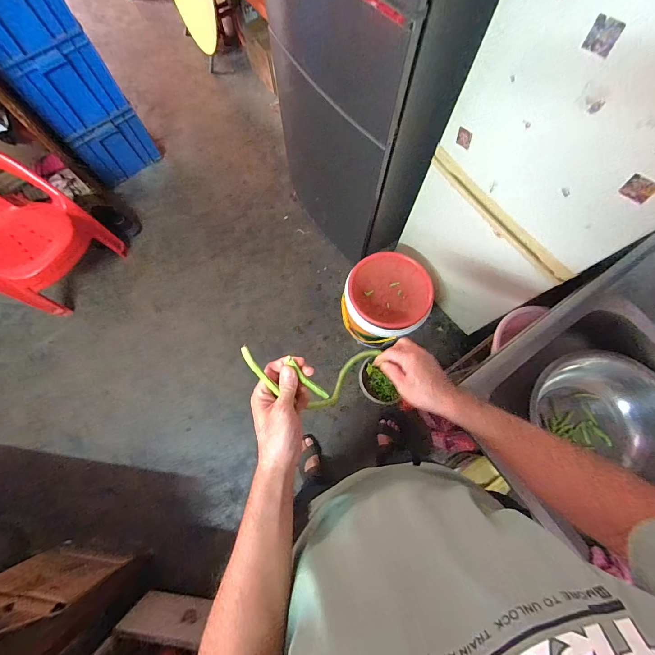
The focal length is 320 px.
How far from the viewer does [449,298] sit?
139.1 centimetres

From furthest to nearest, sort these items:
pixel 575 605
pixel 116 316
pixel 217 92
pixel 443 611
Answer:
pixel 217 92
pixel 116 316
pixel 443 611
pixel 575 605

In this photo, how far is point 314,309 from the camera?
1577 mm

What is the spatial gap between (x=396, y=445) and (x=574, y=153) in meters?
1.176

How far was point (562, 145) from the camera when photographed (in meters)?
0.648

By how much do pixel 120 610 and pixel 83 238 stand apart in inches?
56.12

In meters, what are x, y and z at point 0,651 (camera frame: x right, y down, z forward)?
(-0.824, 0.811, 0.809)

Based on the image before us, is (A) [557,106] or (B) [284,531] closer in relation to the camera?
(B) [284,531]

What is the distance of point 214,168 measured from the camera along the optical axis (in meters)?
1.806

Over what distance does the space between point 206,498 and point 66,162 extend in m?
1.703

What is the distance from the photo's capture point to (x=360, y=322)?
1234 millimetres

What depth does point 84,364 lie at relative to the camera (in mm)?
1518

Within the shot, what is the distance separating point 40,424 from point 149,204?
1227 millimetres

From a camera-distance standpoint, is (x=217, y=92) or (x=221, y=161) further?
(x=217, y=92)

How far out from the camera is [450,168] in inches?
37.00

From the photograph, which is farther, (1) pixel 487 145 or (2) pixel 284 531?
(1) pixel 487 145

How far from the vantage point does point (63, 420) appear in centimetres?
146.0

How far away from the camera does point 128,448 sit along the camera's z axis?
4.704 feet

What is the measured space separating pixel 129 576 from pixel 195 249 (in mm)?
1431

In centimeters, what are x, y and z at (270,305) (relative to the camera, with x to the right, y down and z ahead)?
(-28.6, -11.6, 158.4)

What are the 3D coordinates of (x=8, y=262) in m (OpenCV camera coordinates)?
(-1.293, -0.267, 1.251)

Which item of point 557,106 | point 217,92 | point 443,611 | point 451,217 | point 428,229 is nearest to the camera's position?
point 443,611

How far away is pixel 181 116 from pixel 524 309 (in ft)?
7.203
